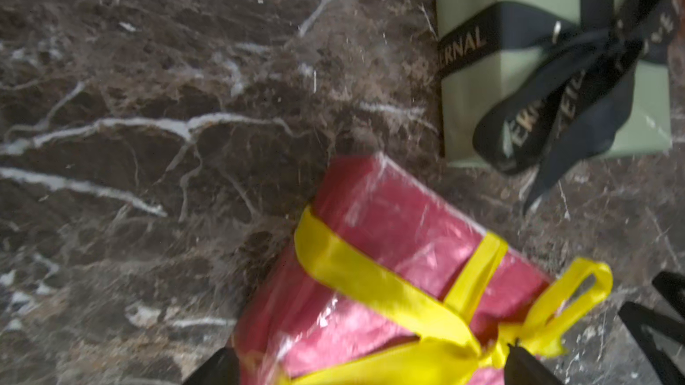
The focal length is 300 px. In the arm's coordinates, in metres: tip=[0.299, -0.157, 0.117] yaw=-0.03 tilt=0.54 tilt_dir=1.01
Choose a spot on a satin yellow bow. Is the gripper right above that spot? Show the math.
Satin yellow bow: at (385, 376)
Where the gripper would land: (347, 323)
Error right in the image: about 0.017 m
Error up in the image: about -0.024 m
Image right, in the arm's axes = (cos(yaw), sin(yaw)) = (cos(-0.03), sin(-0.03)) = (1.000, -0.030)
Image up, in the arm's axes = (-sin(yaw), cos(yaw)) = (0.030, 1.000)
Move = error right * image right + error up * image up = 0.017 * (1.000, -0.030) + (-0.024) * (0.030, 1.000) = (0.016, -0.025) m
Target = tip + move = (0.299, -0.157) + (0.016, -0.025) = (0.315, -0.182) m
Distance to move = sqrt(0.016^2 + (-0.025)^2) = 0.030 m
Lined up (within 0.02 m)? 0.030 >= 0.02, so no
